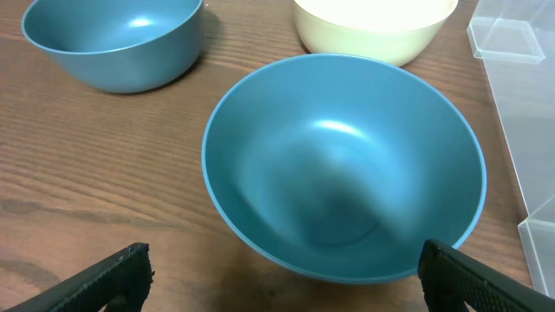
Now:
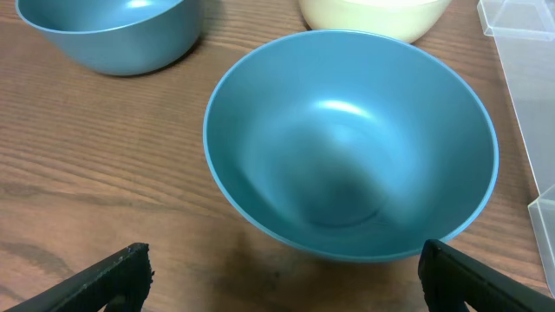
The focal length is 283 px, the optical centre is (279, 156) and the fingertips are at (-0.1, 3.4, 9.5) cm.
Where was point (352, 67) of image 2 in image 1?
[347, 89]
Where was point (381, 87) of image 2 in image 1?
[375, 108]
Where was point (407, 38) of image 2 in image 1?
[400, 60]
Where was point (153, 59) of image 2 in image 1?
[153, 78]
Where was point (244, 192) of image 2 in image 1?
[240, 211]
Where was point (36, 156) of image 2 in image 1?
[35, 172]
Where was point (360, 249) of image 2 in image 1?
[356, 269]
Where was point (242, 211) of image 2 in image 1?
[237, 231]
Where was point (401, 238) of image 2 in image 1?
[396, 258]
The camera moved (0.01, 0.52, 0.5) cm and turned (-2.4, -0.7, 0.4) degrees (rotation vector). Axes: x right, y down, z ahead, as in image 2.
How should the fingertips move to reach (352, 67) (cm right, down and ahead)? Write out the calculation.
Same point in image 1: (347, 89)
Lens distortion: small
Without the rotation = (347, 89) rotated by (2.4, 0.7, -0.4) degrees = (351, 76)
Disparity in y = 76 - 67 = 9 px, too small to triangulate
Estimated depth ≈ 22.3 cm
Right of the camera = (x - centre x) × depth / focal length = (352 - 279) × 22.3 / 283 = 5.8 cm
Down from the camera = (y - centre y) × depth / focal length = (67 - 156) × 22.3 / 283 = -7.0 cm
From the fingertips = (right, down, depth) - fingertips = (5.8, -7.0, 22.3) - (-0.1, 3.4, 9.5) = (5.9, -10.4, 12.8) cm
Between the fingers? no
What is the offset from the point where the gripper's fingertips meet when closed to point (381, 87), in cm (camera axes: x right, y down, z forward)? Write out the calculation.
Same point in image 1: (375, 108)
Lens distortion: small
Without the rotation = (375, 108) rotated by (2.4, 0.7, -0.4) degrees = (379, 95)
Disparity in y = 95 - 87 = 8 px, too small to triangulate
Estimated depth ≈ 22.0 cm
Right of the camera = (x - centre x) × depth / focal length = (381 - 279) × 22.0 / 283 = 7.9 cm
Down from the camera = (y - centre y) × depth / focal length = (87 - 156) × 22.0 / 283 = -5.4 cm
From the fingertips = (right, down, depth) - fingertips = (7.9, -5.4, 22.0) - (-0.1, 3.4, 9.5) = (8.0, -8.8, 12.5) cm
Between the fingers? no
